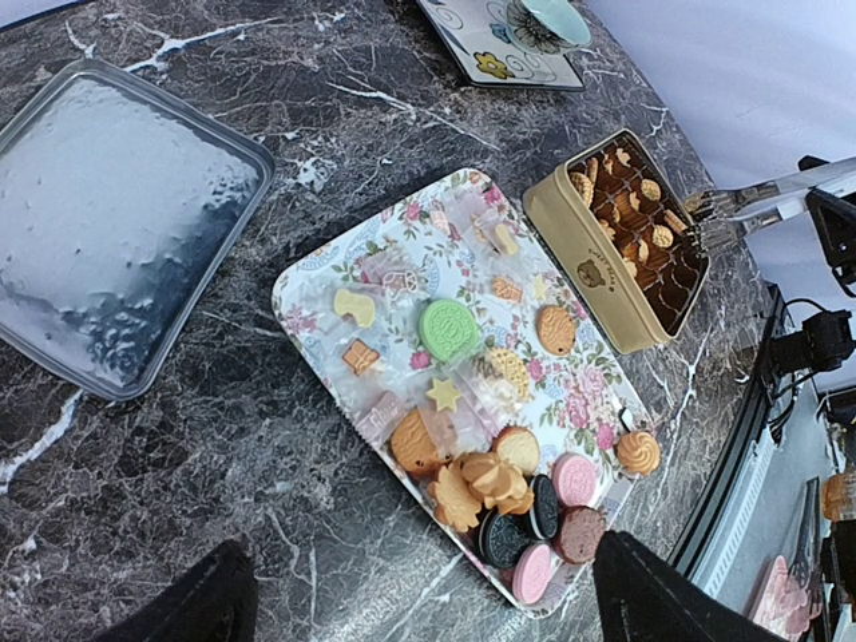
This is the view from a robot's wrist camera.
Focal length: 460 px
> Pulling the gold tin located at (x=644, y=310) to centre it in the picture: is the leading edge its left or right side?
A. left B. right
A
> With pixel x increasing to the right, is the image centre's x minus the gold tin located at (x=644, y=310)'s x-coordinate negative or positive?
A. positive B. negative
B
